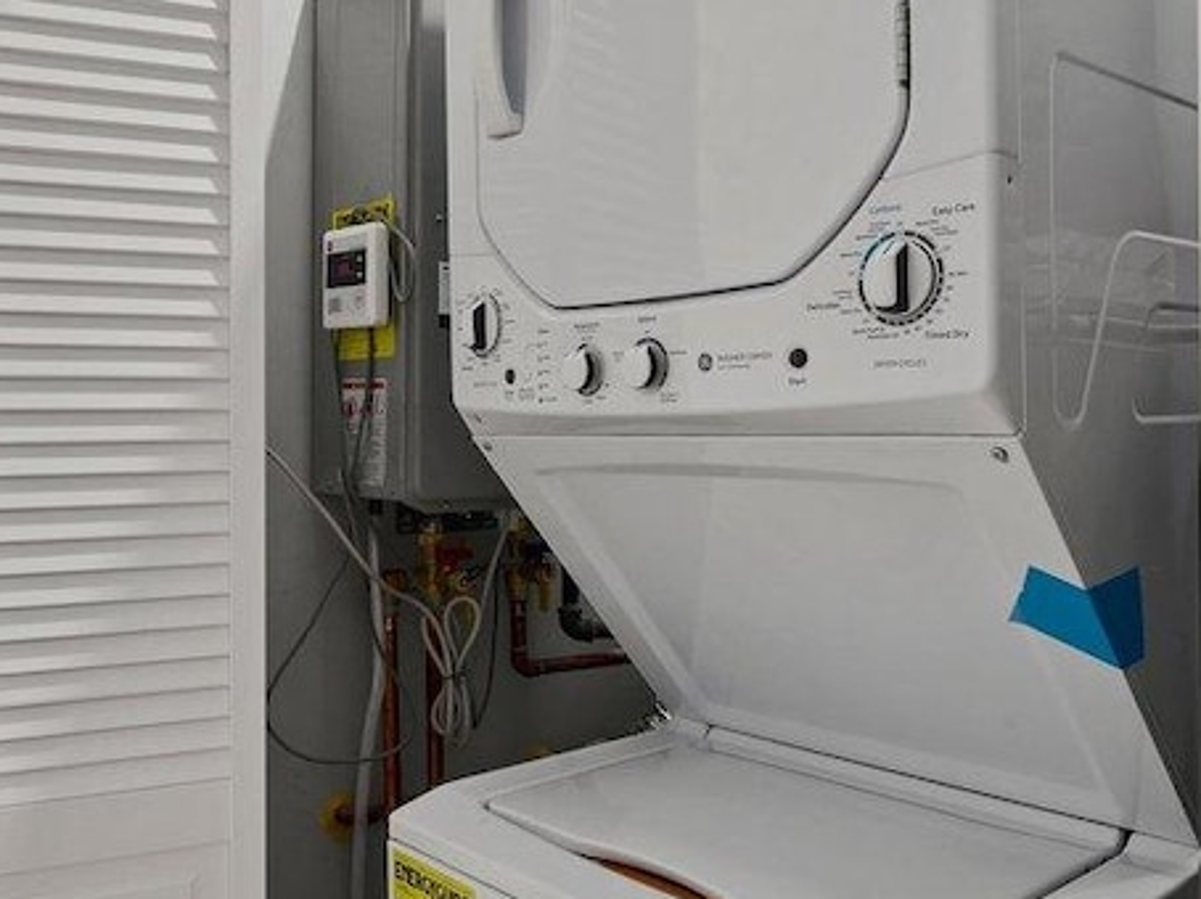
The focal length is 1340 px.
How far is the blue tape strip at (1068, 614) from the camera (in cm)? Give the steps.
Opposite edges: (1010, 620), (1144, 620)
True size ≈ 12.1 cm
Size in the image = 1144 - 1010 = 134 px
Depth = focal length × true size / size in the image = 1340 × 12.1 / 134 = 121.0 cm
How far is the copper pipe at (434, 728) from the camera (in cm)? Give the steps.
Opposite edges: (434, 656), (434, 788)
True size ≈ 22.3 cm
Size in the image = 788 - 656 = 132 px
Depth = focal length × true size / size in the image = 1340 × 22.3 / 132 = 226.4 cm
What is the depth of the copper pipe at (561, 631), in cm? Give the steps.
Opposite edges: (508, 653), (623, 653)
True size ≈ 20.4 cm
Size in the image = 623 - 508 = 115 px
Depth = focal length × true size / size in the image = 1340 × 20.4 / 115 = 237.7 cm
